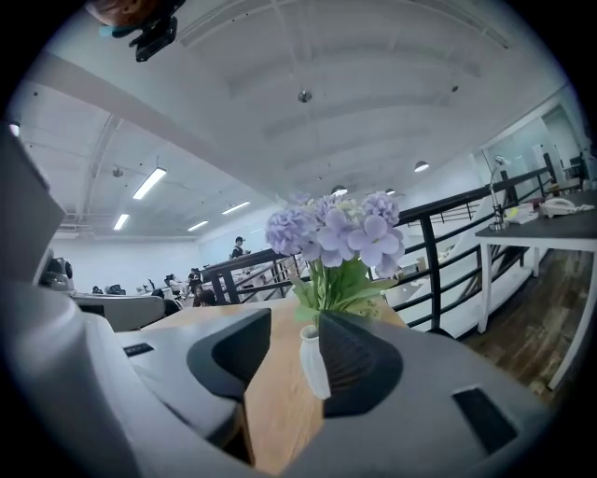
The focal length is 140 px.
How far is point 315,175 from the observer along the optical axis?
16.813 feet

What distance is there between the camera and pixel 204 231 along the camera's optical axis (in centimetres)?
583.1

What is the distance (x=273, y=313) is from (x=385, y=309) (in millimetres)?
431

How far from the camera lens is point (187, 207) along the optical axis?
15.043 feet

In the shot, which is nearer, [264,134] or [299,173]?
[264,134]

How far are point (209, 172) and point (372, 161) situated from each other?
5.680 metres

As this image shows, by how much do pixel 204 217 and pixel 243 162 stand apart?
526.9cm

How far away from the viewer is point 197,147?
41.64 inches

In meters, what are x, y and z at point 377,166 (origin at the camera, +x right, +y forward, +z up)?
(3.266, 5.007, 2.950)

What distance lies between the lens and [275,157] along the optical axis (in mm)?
3603

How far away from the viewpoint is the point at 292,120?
8.227 feet

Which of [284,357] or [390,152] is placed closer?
[284,357]

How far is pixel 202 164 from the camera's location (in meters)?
2.922

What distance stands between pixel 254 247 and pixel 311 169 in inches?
146.20

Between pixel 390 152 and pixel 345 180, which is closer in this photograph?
pixel 390 152

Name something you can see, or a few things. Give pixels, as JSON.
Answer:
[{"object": "leafy stems", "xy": [328, 285]}]

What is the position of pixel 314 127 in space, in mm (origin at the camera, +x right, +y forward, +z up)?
(396, 2822, 2618)

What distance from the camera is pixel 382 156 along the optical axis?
14.659 ft
